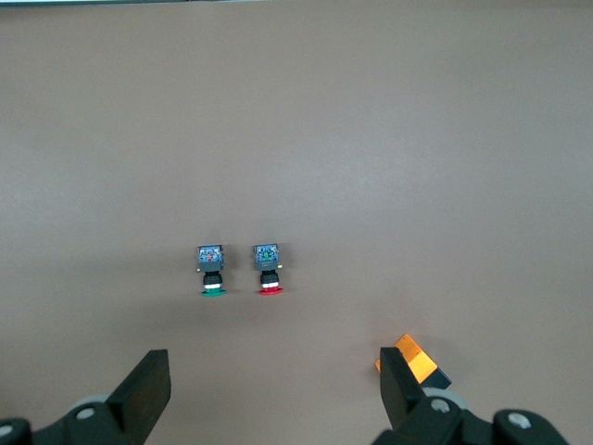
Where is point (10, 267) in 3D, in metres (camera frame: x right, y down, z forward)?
(-0.465, 0.070, 0.573)

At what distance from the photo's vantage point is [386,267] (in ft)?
1.889

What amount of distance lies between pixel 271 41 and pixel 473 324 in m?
0.556

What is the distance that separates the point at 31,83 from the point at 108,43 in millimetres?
139

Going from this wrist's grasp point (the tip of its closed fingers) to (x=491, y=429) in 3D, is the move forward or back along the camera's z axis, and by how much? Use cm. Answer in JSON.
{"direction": "back", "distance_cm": 6.5}

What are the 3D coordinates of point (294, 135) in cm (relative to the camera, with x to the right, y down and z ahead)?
(-0.7, -13.9, 56.5)

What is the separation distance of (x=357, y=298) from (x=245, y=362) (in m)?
0.210

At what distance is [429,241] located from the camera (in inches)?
22.60

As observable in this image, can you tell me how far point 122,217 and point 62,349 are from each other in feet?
0.784

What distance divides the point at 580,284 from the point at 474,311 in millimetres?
177

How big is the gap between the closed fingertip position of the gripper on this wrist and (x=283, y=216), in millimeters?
414

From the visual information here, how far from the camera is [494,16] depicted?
0.557 meters

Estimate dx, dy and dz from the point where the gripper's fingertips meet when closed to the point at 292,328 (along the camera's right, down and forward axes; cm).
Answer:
(0.0, 11.0, 41.7)

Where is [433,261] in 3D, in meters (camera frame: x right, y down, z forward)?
(0.216, 0.061, 0.576)

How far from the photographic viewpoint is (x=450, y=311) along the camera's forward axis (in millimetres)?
579

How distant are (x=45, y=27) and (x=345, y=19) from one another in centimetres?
46.7

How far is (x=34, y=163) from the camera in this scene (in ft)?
1.856

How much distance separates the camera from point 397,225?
57.3 centimetres

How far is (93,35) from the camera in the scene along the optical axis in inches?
21.90

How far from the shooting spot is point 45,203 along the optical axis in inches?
22.40

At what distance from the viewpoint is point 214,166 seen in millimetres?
567

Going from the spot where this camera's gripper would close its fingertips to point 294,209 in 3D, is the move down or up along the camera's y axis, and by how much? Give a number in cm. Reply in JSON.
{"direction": "up", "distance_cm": 8.3}
